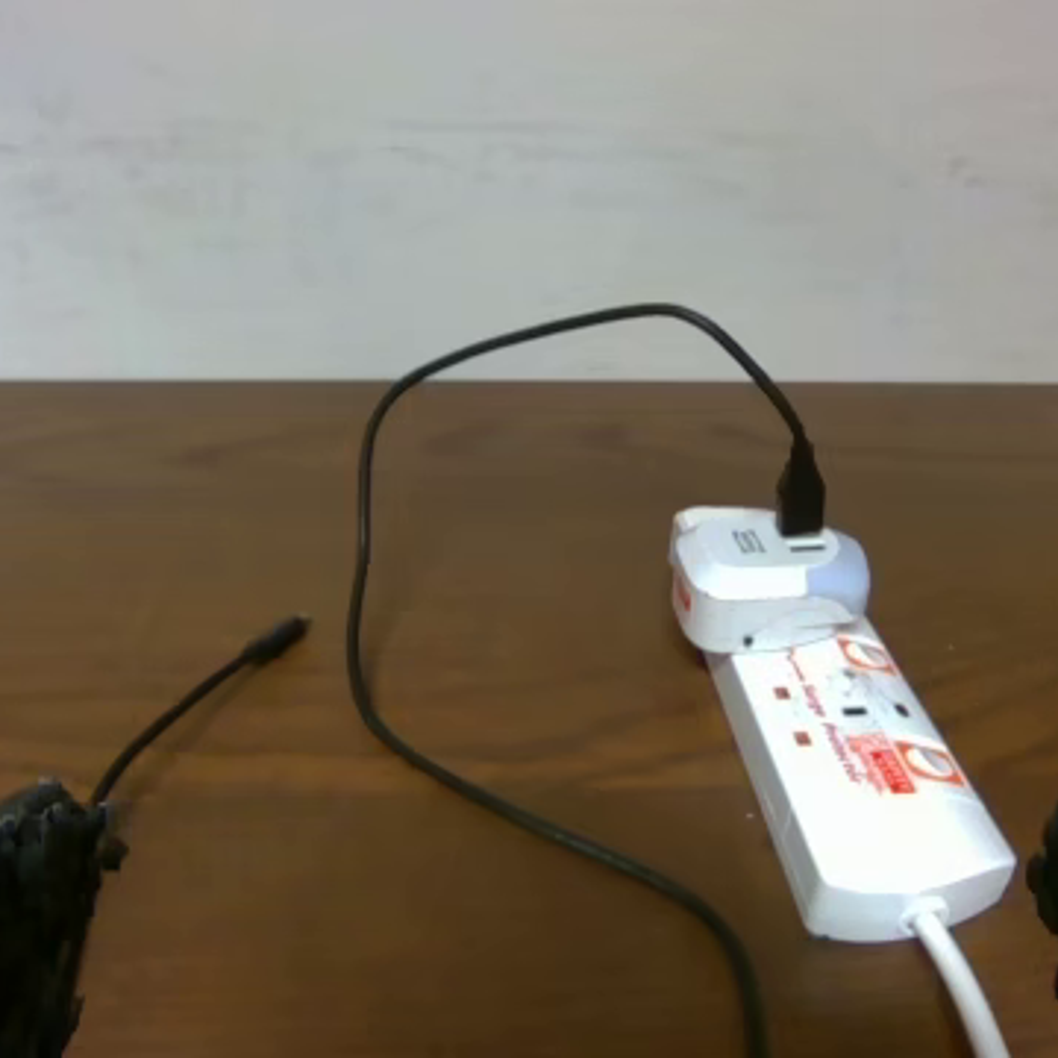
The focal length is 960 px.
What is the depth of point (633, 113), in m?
0.530
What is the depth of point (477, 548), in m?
0.447
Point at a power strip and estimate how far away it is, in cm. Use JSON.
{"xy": [886, 836], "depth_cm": 27.4}
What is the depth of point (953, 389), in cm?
61.0
